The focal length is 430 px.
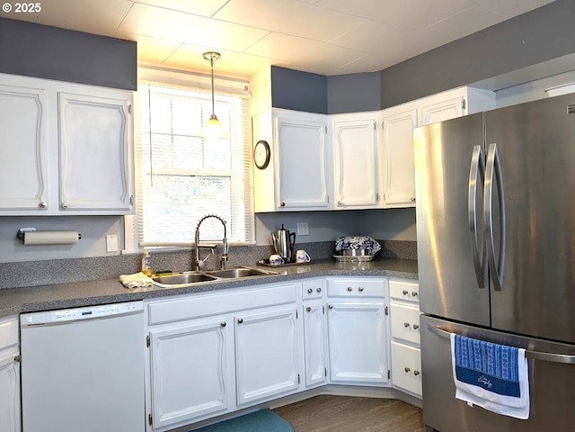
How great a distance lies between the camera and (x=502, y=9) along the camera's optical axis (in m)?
2.44

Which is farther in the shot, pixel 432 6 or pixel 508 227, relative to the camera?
pixel 432 6

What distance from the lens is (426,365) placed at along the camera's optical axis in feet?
8.00

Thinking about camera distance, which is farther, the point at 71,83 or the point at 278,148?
the point at 278,148

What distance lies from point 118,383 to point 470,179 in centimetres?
207

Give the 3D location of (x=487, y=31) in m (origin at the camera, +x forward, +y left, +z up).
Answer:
(2.69, -1.24, 1.15)

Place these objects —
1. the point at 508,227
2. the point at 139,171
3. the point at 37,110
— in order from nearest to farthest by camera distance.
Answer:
1. the point at 508,227
2. the point at 37,110
3. the point at 139,171

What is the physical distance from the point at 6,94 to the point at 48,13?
49 cm

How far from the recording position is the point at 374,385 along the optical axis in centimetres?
294

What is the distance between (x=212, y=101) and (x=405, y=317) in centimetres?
207

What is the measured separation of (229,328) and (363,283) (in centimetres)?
95

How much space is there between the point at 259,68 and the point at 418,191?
1.62 meters

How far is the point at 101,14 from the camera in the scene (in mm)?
2373

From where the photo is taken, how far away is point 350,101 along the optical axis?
3.51m

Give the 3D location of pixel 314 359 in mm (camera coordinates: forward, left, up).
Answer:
(2947, -180, -974)

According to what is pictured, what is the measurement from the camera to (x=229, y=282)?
8.54 ft

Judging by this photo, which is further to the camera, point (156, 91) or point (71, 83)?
point (156, 91)

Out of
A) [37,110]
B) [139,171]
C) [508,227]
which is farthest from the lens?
[139,171]

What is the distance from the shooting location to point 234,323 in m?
2.63

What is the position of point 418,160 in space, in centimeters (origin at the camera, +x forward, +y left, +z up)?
(248, -75, 32)

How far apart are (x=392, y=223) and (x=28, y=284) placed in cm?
270

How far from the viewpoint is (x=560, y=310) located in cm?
185

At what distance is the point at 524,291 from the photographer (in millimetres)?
1973
